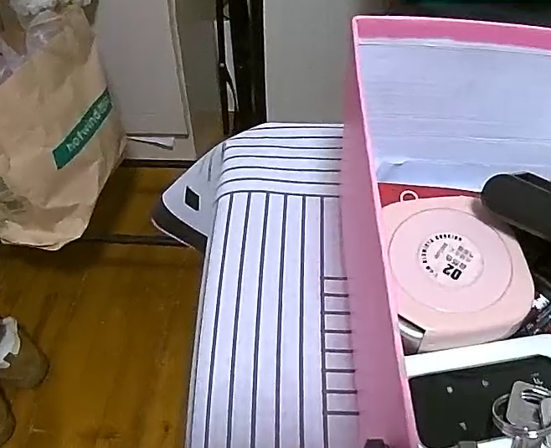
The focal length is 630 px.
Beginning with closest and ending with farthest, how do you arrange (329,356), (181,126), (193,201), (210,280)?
(329,356) → (210,280) → (193,201) → (181,126)

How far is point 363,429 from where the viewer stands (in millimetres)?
227

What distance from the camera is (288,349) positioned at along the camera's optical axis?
0.281m

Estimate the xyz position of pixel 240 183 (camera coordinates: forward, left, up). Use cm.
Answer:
(36.5, 2.1, 2.4)

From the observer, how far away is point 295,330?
288mm

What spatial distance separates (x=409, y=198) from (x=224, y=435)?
15.2 centimetres

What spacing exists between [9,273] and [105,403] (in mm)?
416

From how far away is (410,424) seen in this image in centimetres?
13.5

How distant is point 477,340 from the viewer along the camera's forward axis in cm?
25.4

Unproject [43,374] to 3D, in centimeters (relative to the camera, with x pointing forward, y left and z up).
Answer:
(107.4, 43.5, -25.7)

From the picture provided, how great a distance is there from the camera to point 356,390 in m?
0.262

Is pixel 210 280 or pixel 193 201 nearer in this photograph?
pixel 210 280

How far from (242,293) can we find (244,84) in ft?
3.231

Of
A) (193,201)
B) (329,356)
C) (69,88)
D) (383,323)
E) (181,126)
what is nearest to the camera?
(383,323)

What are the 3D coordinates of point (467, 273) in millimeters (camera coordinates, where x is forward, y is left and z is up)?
(263, -84, -21)

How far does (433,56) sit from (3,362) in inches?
38.82

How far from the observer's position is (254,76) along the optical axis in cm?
116.7

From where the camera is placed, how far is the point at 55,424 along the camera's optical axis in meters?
1.005

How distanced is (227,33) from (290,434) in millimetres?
1196

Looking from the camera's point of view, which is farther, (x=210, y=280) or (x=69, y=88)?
(x=69, y=88)

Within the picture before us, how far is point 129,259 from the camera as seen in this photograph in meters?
1.258

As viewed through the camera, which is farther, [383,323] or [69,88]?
[69,88]

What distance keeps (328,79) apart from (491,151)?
2.750 feet
